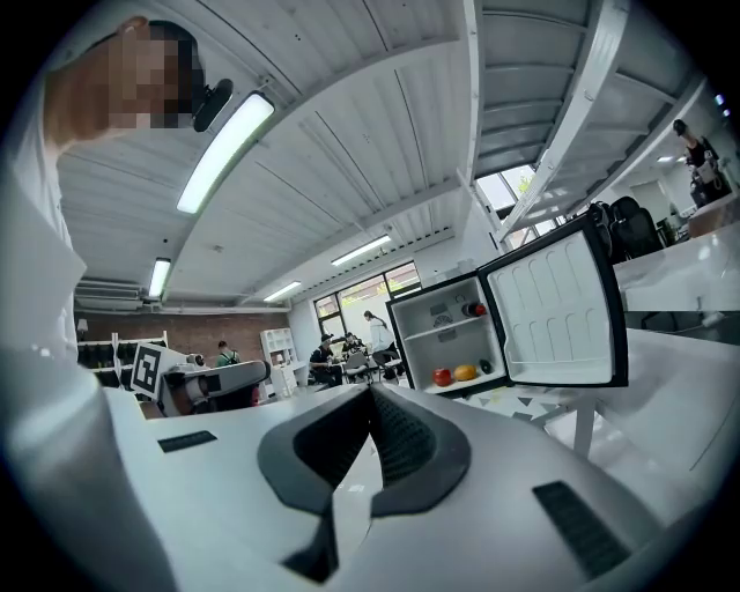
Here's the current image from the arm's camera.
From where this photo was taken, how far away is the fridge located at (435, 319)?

~0.86 metres.

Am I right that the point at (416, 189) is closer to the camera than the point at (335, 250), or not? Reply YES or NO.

YES.

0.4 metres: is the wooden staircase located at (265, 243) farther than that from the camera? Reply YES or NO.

I can't tell, because I don't see any wooden staircase.

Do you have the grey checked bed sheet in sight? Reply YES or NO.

NO.

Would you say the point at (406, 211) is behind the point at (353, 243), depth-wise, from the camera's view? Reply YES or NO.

NO.

